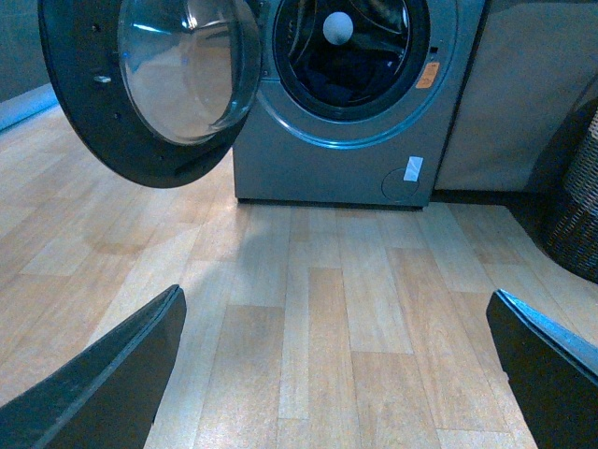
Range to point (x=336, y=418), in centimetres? 63.0 centimetres.
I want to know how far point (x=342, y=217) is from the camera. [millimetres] 1141 millimetres.
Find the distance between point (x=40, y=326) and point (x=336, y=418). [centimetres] 61.7 centimetres.
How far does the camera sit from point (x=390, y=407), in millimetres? 651 millimetres.
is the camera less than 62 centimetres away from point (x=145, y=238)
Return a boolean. False
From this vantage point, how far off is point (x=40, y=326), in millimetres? 754 millimetres.
